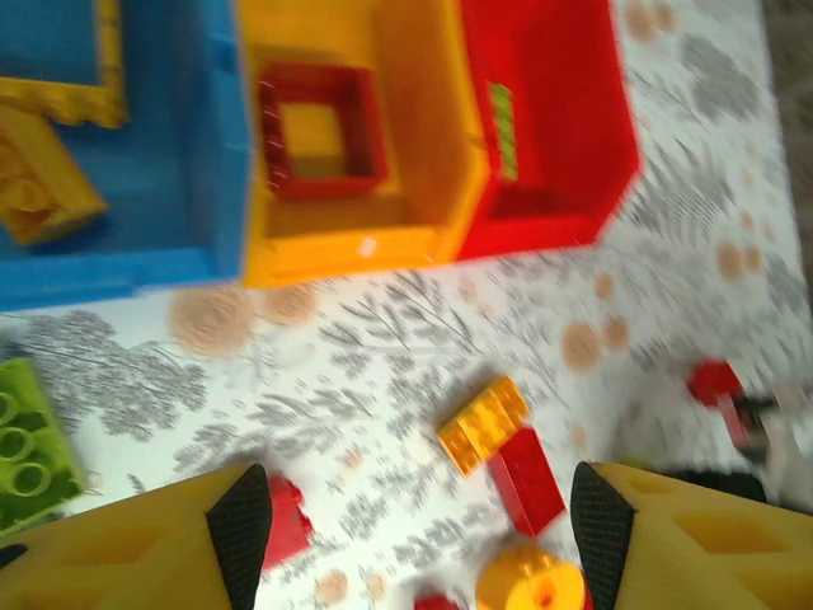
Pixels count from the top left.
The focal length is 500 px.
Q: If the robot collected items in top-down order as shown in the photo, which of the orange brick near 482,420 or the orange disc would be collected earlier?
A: The orange brick
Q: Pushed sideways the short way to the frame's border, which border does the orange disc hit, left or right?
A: Right
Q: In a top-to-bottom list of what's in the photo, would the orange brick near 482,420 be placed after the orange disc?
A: No
